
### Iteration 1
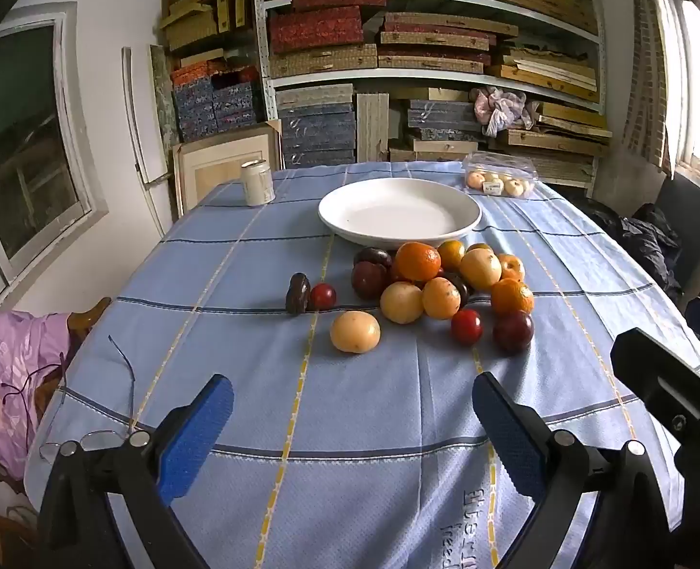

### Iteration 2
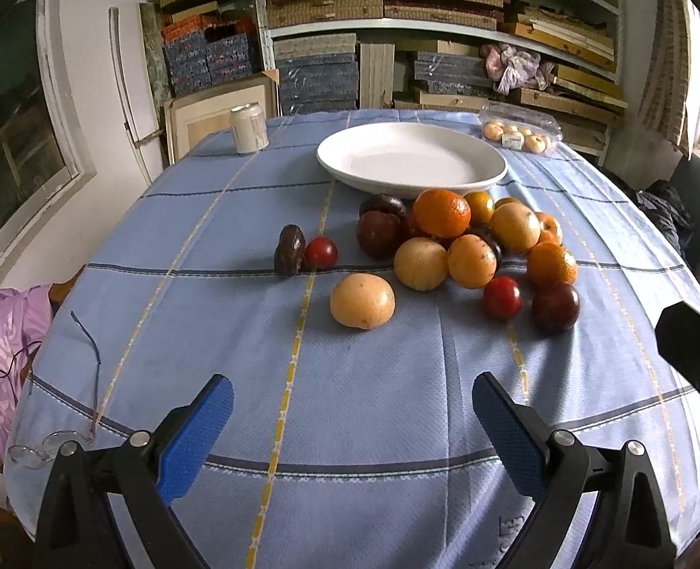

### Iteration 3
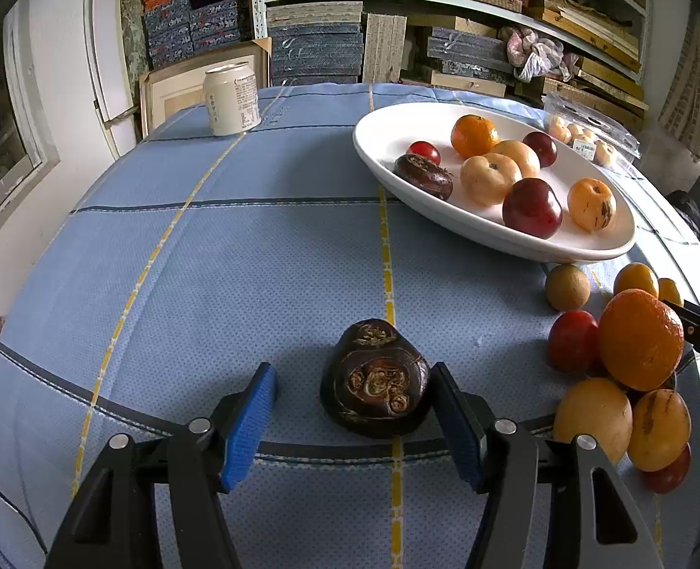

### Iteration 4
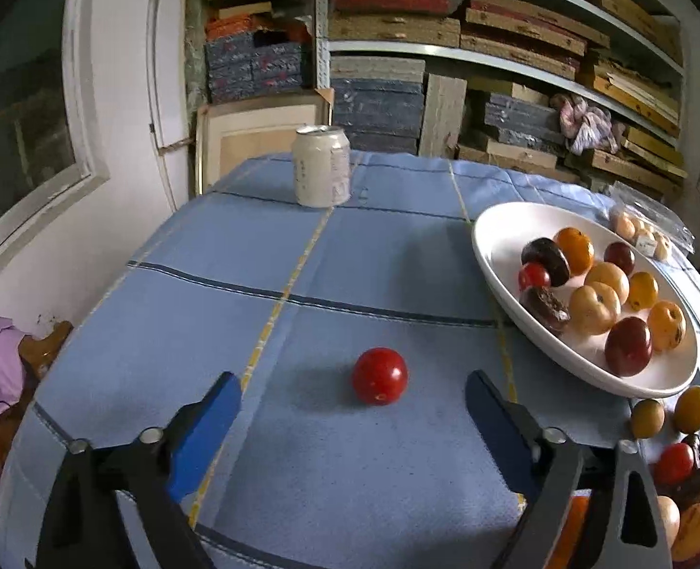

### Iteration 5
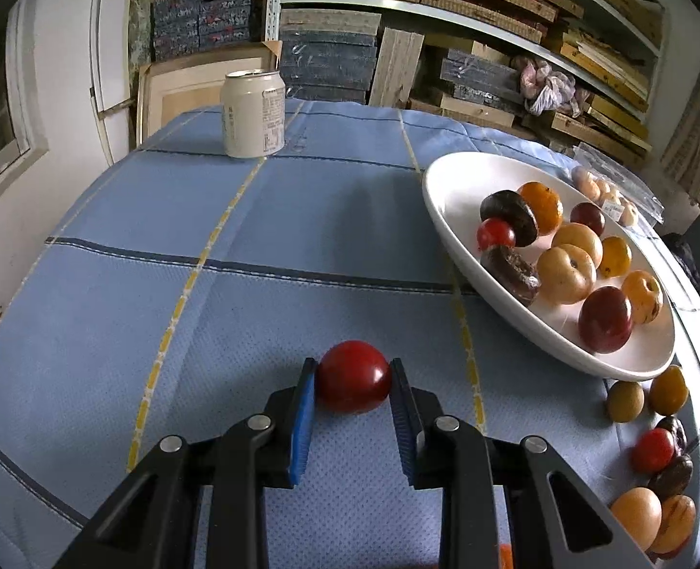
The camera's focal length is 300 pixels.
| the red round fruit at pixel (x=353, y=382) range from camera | 0.103 m |
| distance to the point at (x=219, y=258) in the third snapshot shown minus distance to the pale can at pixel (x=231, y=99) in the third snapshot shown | -0.098 m |
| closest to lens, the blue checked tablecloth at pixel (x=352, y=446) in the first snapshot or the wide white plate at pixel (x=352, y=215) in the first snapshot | The blue checked tablecloth |
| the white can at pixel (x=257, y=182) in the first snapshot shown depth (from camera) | 0.545 m |
